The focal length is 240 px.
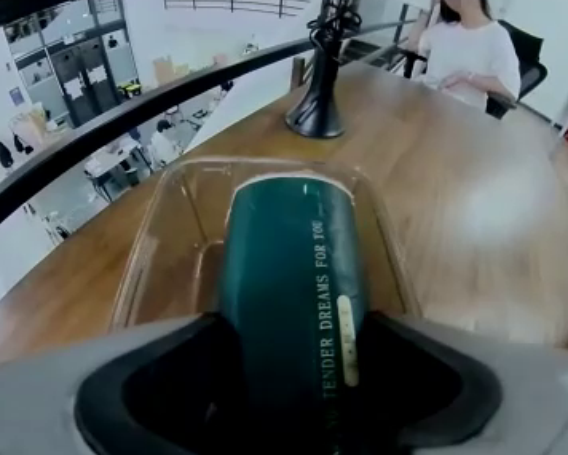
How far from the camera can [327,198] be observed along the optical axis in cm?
12.0

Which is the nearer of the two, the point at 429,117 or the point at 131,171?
the point at 429,117

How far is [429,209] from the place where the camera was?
269 millimetres

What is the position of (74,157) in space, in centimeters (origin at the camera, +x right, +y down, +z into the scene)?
(-26.4, -8.0, 23.9)

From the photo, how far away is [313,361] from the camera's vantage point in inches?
3.72

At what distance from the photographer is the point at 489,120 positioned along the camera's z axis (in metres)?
0.47

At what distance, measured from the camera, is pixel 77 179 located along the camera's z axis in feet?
13.17

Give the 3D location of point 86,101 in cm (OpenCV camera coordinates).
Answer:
(-579.9, -348.1, 530.3)

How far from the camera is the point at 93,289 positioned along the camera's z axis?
186 millimetres

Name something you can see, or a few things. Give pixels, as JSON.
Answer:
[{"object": "clear holder", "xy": [144, 265]}]

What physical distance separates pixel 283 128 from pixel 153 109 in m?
0.20

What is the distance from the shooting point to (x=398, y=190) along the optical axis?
0.939 feet

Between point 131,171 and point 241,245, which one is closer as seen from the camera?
point 241,245

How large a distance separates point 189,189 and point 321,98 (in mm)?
256

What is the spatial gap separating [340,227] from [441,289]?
0.547 ft

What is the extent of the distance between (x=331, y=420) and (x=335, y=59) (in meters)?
0.37

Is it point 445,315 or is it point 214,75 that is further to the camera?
point 214,75

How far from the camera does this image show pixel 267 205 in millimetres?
118
